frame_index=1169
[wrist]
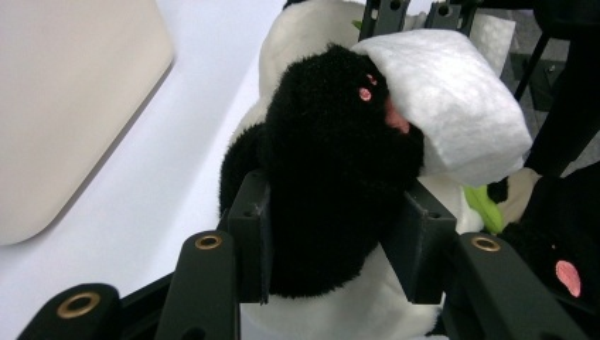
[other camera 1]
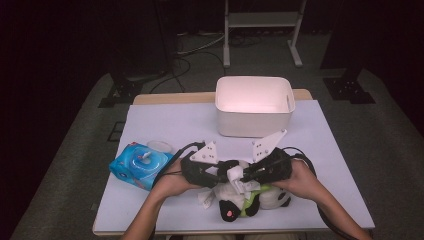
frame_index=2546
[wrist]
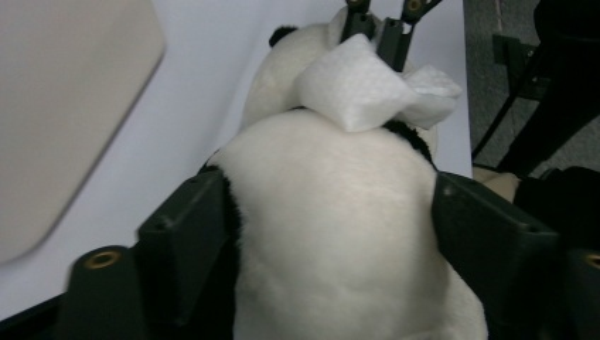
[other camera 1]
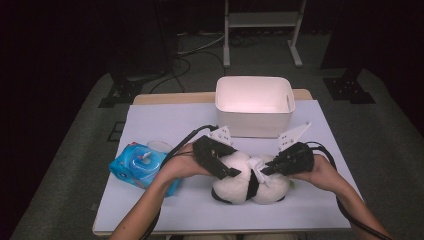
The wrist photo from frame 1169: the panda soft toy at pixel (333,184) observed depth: 8.6 centimetres
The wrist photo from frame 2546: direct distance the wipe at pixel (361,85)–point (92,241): 22.8 centimetres
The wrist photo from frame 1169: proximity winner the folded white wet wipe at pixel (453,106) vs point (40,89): The folded white wet wipe at pixel (453,106)
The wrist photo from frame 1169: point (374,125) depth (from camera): 8.2 centimetres
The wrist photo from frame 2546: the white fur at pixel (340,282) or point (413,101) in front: The white fur at pixel (340,282)
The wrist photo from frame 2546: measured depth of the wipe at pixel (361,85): 12.2 centimetres
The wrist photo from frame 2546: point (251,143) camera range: 12.2 centimetres
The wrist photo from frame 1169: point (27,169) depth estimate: 20.6 centimetres
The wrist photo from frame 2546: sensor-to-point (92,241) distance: 23.0 centimetres
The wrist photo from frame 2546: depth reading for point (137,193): 24.8 centimetres
